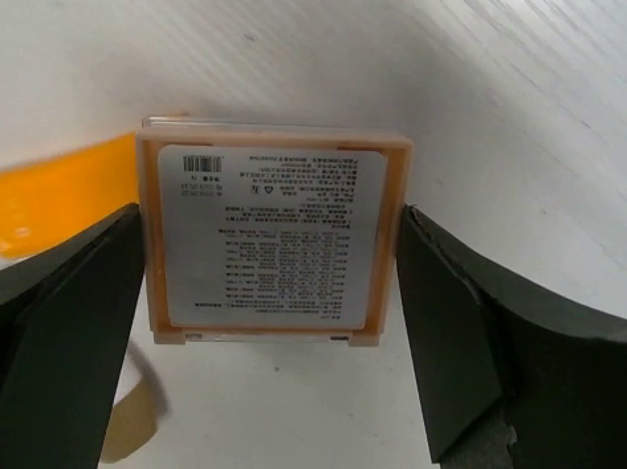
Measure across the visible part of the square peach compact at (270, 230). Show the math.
Real size: about 6.8 cm
Edge pixels: (145, 230), (397, 232)
Apparent size = sqrt((397 - 145)^2 + (232 - 230)^2) = 252 px
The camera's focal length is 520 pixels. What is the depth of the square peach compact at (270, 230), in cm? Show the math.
Distance from the camera = focal length * real size / apparent size = 520 * 6.8 / 252 = 14.0 cm
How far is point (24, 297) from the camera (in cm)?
8.2
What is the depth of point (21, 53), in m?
0.196
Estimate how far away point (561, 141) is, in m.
0.172
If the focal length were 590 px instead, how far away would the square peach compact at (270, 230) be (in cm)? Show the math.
Distance from the camera = focal length * real size / apparent size = 590 * 6.8 / 252 = 15.9 cm
